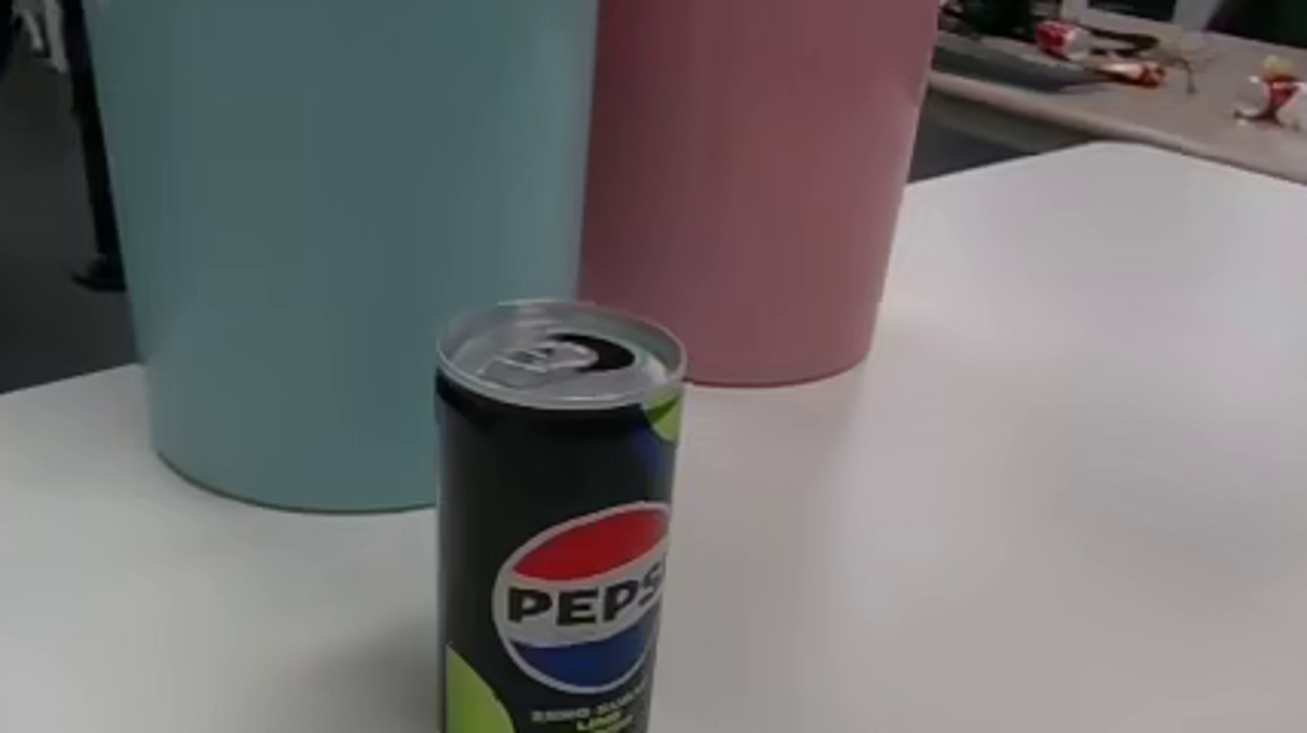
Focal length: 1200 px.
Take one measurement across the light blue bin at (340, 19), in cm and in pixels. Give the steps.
Actual span ≈ 14.0 cm
Edge pixels: (100, 76), (587, 119)
Span in pixels = sqrt((587 - 100)^2 + (119 - 76)^2) = 489 px
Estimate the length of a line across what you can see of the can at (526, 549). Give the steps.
Actual span ≈ 4.9 cm
Edge pixels: (441, 549), (667, 549)
Span in pixels = 667 - 441 = 226 px
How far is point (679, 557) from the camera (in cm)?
37.7
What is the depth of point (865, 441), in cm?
46.0
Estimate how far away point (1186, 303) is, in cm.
62.8
